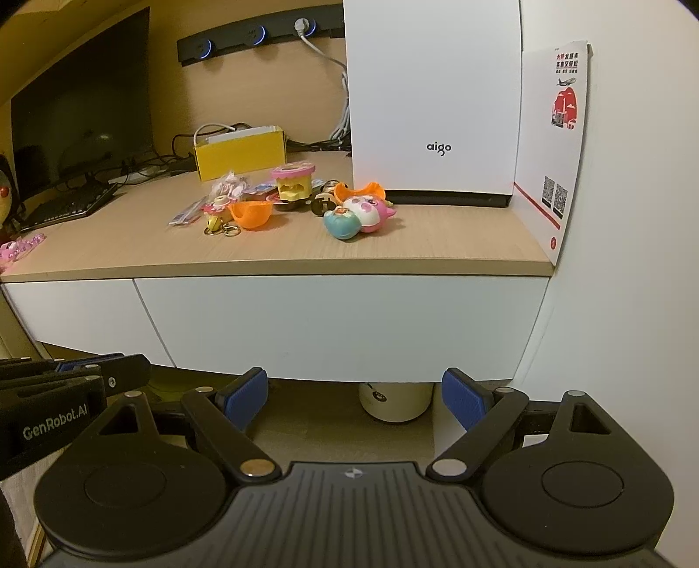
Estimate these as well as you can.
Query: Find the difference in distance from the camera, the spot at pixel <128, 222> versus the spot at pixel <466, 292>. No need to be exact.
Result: 148 millimeters
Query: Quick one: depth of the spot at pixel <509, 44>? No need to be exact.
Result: 255 millimeters
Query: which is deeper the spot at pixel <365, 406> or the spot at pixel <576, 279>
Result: the spot at pixel <365, 406>
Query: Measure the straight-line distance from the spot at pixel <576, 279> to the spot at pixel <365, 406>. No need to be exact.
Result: 866 millimeters
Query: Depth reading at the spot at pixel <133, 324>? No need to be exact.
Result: 375 millimeters
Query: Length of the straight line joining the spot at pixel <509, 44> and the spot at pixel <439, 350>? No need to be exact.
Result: 371 millimeters
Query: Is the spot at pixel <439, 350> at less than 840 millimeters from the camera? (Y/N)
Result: Y
